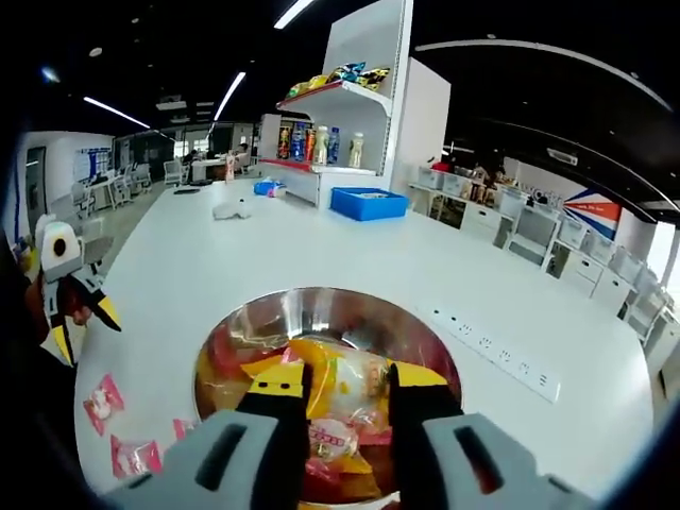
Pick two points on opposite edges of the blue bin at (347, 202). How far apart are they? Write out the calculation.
Real span ≈ 31.5 cm
Edge pixels: (330, 202), (407, 206)
Span in pixels = √((407 - 330)² + (206 - 202)²) = 77 px
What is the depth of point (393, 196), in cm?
93.3
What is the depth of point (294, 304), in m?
0.221
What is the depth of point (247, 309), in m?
0.187
